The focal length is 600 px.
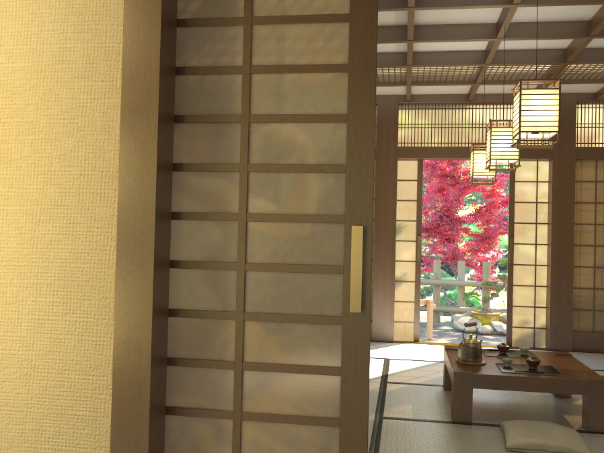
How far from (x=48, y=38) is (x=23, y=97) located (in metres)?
0.23

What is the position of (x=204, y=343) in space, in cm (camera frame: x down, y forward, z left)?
(43, 220, 36)

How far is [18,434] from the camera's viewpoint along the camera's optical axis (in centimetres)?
218

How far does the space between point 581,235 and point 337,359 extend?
18.8 feet

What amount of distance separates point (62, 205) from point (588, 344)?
21.0 feet

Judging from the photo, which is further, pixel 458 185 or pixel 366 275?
pixel 458 185

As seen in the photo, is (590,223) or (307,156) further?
(590,223)

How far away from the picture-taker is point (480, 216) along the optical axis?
10.5 metres

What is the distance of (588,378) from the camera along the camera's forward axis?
3920 mm

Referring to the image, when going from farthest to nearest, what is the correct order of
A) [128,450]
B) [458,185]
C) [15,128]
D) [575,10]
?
[458,185]
[575,10]
[15,128]
[128,450]

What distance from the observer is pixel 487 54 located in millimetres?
5334

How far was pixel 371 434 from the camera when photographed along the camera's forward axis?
377 centimetres

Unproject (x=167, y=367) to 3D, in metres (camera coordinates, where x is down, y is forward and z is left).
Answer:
(0.52, 2.22, 0.50)

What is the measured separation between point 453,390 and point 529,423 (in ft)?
1.72

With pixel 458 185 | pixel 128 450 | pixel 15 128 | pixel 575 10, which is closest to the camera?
pixel 128 450

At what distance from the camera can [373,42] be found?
2.11 m

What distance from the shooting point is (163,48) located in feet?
6.85

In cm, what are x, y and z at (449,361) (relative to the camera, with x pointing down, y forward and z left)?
(101, 442, -110)

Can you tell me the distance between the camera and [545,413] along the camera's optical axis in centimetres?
431

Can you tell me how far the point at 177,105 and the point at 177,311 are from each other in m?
0.76

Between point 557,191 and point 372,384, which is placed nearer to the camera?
point 372,384

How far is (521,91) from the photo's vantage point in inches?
131

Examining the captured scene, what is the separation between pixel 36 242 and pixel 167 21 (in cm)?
92
